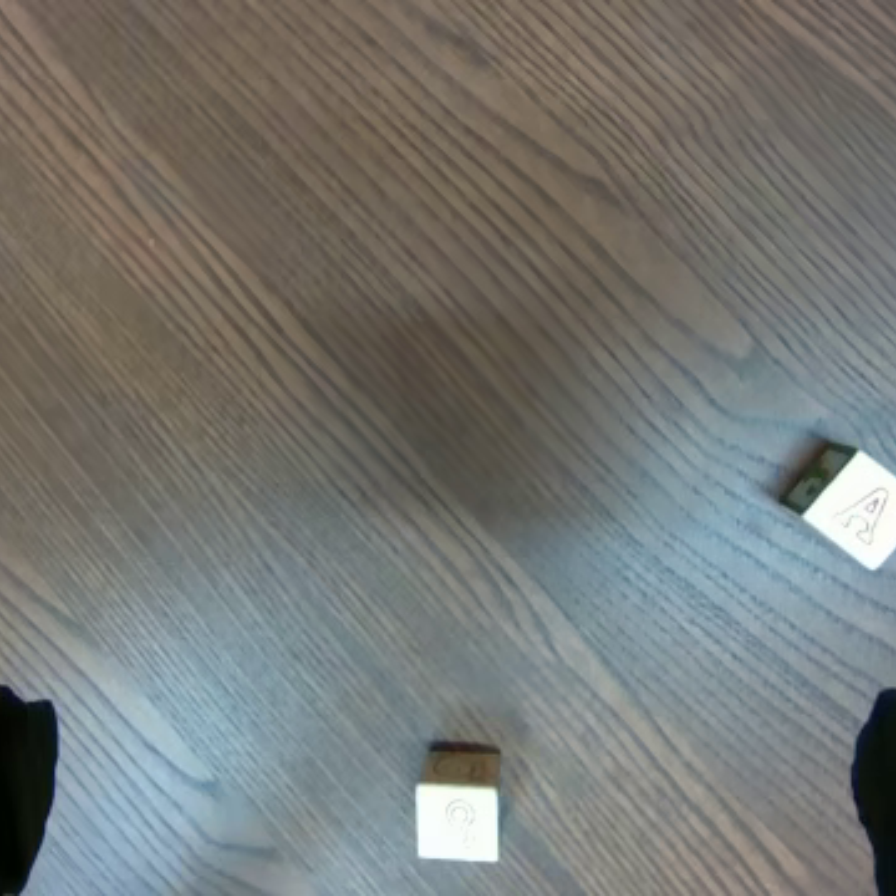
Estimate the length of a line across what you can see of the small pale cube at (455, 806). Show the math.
Actual size ≈ 3.0 cm
Opposite edges: (416, 806), (496, 806)
Size in pixels = 496 − 416 = 80 px
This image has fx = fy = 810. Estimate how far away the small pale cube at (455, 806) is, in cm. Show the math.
Depth = focal length × actual size / size in pixels = 810 × 3.0 / 80 = 30.4 cm
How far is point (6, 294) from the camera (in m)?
0.345
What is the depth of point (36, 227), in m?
0.340
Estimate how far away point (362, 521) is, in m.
0.330
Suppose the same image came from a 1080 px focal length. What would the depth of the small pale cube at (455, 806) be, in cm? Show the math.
Depth = focal length × actual size / size in pixels = 1080 × 3.0 / 80 = 40.5 cm
